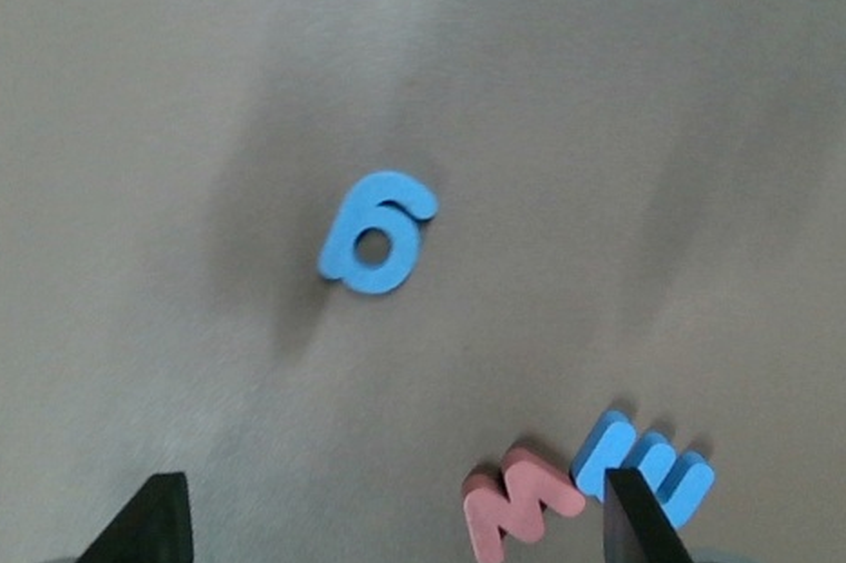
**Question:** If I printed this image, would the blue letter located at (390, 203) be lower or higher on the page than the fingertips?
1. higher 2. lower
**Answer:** 1. higher

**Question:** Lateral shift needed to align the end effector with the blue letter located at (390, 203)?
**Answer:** Left 3 mm.

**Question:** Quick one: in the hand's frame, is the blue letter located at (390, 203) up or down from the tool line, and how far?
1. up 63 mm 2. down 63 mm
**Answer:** 1. up 63 mm

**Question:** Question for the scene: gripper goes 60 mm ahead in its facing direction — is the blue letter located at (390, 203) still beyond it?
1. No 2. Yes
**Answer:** 1. No

